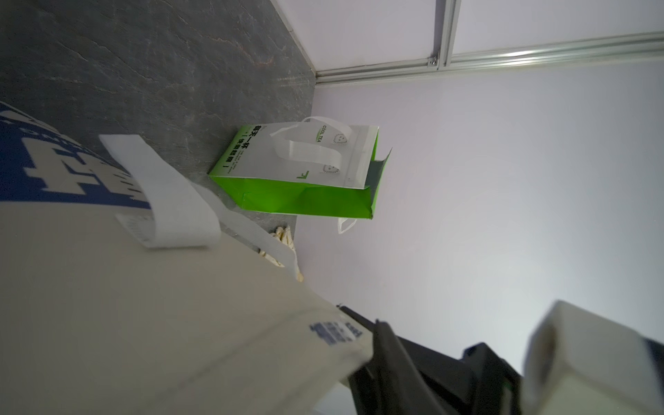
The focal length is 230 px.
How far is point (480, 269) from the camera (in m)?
0.60
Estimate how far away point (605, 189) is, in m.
0.55
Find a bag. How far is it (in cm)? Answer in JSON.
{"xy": [303, 167], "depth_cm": 34.0}
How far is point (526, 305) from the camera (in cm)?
56.8
